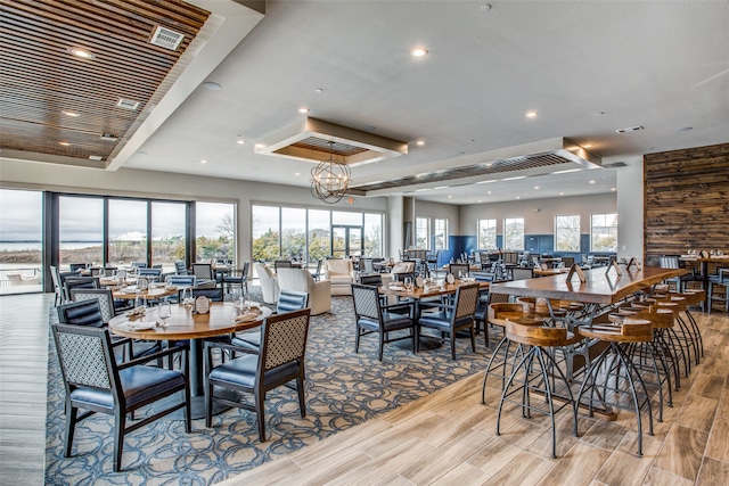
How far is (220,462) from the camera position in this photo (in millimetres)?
2555

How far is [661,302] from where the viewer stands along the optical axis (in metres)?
3.90

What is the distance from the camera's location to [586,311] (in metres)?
4.25

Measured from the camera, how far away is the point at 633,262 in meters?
5.31

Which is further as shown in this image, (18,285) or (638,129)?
(18,285)

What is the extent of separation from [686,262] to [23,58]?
10.9 m

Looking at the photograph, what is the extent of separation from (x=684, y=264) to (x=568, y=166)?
3.11 meters

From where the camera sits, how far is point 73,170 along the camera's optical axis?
9828mm

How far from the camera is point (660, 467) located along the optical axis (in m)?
2.48

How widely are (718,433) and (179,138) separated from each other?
843 centimetres

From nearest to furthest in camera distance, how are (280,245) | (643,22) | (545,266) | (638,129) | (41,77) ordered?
(643,22) < (41,77) < (638,129) < (545,266) < (280,245)

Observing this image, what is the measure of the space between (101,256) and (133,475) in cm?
996

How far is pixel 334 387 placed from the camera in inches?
152

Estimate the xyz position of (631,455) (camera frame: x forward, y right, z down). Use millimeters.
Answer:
(2609, 1788, 1426)

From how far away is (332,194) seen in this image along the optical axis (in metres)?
7.86

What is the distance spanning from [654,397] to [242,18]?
4856 millimetres

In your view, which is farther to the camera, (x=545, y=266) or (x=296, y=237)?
(x=296, y=237)

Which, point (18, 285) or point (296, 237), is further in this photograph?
point (296, 237)

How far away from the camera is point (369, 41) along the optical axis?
376cm

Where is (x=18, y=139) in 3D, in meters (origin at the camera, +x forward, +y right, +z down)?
(7.30, -6.48, -1.94)

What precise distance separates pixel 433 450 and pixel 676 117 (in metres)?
6.58

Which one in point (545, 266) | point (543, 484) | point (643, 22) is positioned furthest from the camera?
point (545, 266)

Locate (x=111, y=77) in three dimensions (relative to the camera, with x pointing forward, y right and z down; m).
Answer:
(4.43, -2.88, -1.88)
